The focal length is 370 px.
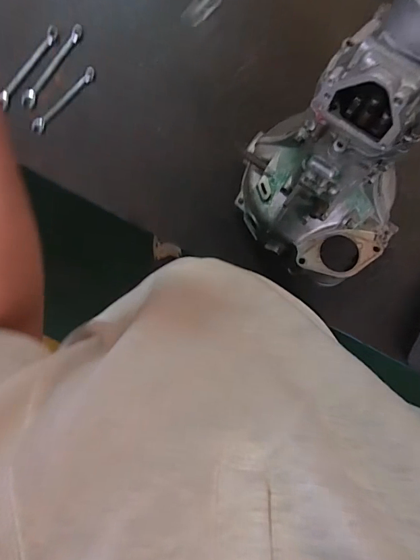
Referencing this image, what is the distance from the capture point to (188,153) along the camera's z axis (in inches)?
28.03

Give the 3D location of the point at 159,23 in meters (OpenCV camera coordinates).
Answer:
(-0.094, -0.477, 0.697)

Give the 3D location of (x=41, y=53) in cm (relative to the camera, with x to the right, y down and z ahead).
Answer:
(-31.5, -42.3, 69.9)

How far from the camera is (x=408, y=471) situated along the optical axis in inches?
7.38

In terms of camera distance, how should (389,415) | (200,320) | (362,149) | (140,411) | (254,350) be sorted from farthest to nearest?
(362,149) → (200,320) → (254,350) → (389,415) → (140,411)

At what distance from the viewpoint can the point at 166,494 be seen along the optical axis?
6.48 inches

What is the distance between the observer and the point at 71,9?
68.2 cm

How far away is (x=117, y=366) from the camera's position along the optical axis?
237 mm

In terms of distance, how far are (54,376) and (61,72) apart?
670 mm

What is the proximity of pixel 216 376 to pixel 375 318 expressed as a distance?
0.632m

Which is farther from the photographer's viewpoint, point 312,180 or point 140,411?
point 312,180

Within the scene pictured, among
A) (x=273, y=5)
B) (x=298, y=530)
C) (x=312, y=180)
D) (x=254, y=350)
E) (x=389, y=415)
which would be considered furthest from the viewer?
(x=273, y=5)

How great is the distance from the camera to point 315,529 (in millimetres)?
161

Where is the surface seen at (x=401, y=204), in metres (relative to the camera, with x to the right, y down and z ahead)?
(0.392, -0.154, 0.766)

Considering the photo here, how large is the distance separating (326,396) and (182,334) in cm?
10.9

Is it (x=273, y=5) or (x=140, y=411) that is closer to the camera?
(x=140, y=411)

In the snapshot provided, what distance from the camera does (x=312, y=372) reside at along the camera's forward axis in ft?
0.826

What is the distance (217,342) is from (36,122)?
0.640 meters

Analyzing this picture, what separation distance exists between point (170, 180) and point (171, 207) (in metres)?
0.052

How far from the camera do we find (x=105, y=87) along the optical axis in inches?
27.80

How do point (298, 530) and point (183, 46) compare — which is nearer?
point (298, 530)

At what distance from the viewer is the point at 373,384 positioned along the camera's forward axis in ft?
0.817

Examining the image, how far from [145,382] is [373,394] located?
14.5 centimetres
